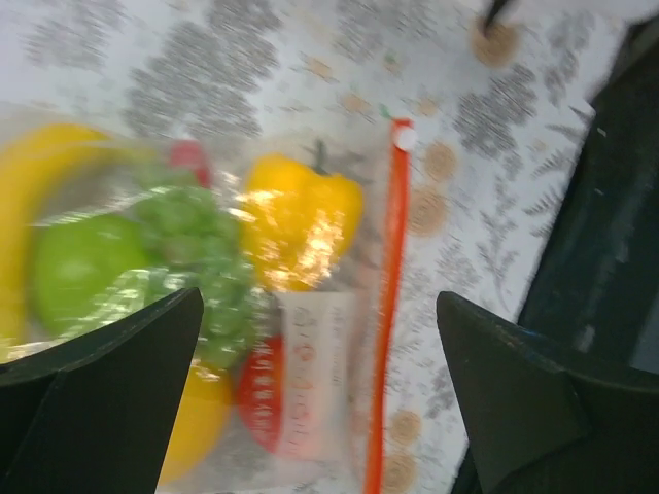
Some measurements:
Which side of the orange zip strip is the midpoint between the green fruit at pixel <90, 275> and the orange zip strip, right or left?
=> Left.
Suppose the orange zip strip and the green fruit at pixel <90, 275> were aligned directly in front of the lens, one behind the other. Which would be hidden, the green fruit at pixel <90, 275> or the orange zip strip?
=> The orange zip strip.
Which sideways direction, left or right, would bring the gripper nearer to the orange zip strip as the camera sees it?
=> Right.
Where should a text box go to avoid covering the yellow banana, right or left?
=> Right.
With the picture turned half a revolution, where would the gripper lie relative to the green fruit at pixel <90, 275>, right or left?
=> Left.
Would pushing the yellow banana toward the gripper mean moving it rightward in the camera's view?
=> Yes.
